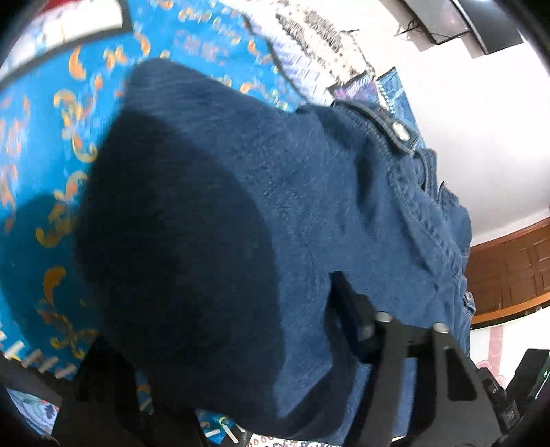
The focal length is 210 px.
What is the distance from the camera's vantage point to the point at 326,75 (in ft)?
0.668

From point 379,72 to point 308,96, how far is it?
37.2cm

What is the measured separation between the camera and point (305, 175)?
0.100 metres

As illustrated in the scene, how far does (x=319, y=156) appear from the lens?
10.8 cm

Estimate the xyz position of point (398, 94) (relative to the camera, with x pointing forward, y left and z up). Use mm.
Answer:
(403, -320, 329)

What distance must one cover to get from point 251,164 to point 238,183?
1.2 centimetres

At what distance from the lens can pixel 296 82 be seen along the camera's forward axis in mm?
158

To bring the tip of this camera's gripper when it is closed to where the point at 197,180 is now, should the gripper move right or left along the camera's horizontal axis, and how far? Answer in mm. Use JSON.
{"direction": "left", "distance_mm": 27}

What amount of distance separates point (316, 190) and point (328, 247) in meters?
0.030

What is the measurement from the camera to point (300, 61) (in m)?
0.171

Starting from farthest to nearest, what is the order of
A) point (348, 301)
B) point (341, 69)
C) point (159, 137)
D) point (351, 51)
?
point (351, 51)
point (341, 69)
point (348, 301)
point (159, 137)

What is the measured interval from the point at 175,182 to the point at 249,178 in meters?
0.030

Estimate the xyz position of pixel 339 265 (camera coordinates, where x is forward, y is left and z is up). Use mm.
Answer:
(112, -36, -25)

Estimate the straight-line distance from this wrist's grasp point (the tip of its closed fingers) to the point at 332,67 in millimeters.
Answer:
288

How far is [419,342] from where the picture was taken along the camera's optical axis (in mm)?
61

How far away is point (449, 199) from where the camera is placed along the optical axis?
8.00 inches

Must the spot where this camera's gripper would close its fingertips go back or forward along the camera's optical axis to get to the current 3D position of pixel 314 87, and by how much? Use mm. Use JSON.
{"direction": "forward", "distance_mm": 40}

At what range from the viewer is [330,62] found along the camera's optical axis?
9.23 inches

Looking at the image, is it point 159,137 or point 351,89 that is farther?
point 351,89

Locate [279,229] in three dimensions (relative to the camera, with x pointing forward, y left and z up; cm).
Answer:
(8.7, -0.2, -0.3)

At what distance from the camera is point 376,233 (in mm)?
130

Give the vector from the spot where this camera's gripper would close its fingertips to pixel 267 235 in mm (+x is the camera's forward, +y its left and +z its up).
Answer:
(-48, 2, 29)

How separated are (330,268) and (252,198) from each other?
0.057 m

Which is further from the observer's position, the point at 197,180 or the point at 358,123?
the point at 358,123

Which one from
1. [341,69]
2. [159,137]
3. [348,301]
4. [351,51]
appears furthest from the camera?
[351,51]

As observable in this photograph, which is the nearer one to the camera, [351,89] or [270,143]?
[270,143]
